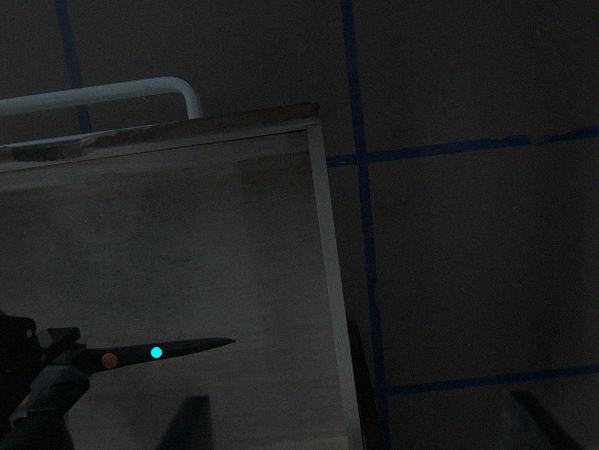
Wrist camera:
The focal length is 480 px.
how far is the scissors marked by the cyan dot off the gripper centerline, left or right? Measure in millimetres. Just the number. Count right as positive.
-115
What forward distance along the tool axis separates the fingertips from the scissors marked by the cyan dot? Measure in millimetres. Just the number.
141
